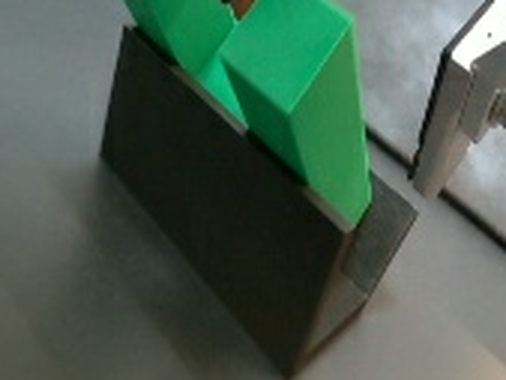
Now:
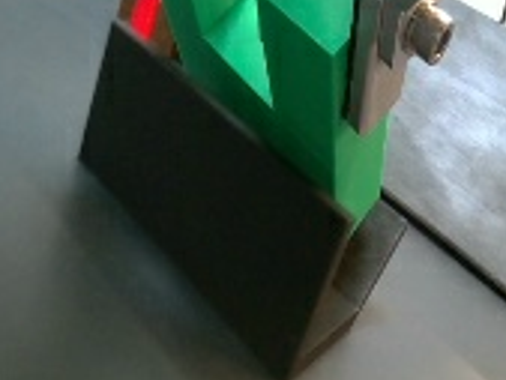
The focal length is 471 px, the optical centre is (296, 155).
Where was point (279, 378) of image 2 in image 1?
[285, 373]
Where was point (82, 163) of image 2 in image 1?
[103, 159]
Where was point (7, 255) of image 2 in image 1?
[32, 266]
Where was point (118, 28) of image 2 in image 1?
[130, 33]
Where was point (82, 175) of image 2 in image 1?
[103, 171]
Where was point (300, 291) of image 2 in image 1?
[302, 295]
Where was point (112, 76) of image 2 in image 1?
[126, 79]
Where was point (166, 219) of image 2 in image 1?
[179, 218]
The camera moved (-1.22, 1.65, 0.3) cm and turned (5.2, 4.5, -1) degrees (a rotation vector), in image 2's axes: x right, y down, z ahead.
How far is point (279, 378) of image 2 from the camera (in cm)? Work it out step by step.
In image 1: (285, 373)
Lens distortion: small, but non-square pixels can throw off triangulation
Estimated depth ~ 15.5 cm
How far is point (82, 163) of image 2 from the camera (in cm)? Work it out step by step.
In image 1: (103, 159)
Lens distortion: small
Corrected for the turn = (103, 159) rotated by (-5.2, -4.5, 1) degrees = (57, 199)
Disparity in y = 199 - 163 = 36 px
Pixels from centre = 199 - 155 = 44 px
Depth = (focal length * move down - pixels from centre * move ahead) / disparity = (471 * 1.65 - 44 * 0.3) / 36 = (777.15 - 13.2) / 36 = 763.95 / 36 = 21.2 cm
